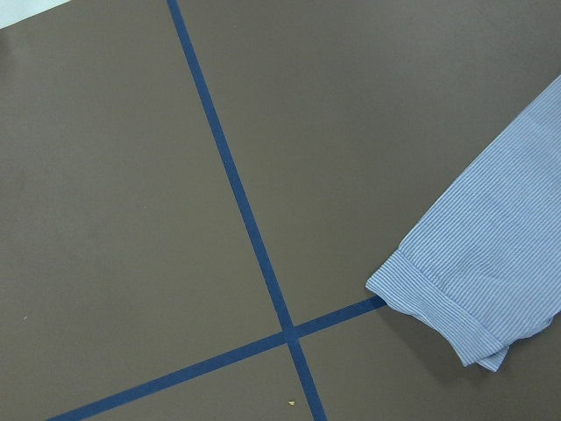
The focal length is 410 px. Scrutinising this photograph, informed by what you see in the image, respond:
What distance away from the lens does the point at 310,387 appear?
13.07 inches

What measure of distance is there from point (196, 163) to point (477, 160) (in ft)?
0.83

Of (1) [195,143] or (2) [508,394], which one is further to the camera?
(1) [195,143]

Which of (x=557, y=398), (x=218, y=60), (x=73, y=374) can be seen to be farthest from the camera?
(x=218, y=60)

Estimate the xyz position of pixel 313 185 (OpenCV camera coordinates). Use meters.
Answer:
(0.029, -0.025, 0.367)

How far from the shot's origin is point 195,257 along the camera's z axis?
0.36 meters

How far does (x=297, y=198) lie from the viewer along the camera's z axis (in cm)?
36.6

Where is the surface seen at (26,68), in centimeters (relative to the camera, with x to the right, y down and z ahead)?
(-26.3, -14.9, 42.0)

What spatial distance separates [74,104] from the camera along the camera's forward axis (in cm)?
40.6

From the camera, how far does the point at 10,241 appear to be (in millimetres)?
381

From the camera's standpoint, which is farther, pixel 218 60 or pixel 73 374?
pixel 218 60

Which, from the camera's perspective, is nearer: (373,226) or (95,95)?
(373,226)

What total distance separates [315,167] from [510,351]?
0.721ft

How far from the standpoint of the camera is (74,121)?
40.2 cm

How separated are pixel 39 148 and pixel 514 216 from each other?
442 mm

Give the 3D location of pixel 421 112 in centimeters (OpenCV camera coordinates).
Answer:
(12.8, -9.2, 37.3)

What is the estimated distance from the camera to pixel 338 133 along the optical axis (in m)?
0.38

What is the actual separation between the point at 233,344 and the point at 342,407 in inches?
3.99

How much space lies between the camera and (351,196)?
1.187 feet

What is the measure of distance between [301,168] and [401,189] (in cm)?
9.1

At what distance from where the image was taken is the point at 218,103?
39.3cm

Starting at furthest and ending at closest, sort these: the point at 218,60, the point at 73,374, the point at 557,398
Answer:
the point at 218,60 > the point at 73,374 > the point at 557,398

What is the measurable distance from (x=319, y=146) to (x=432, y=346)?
0.642 ft
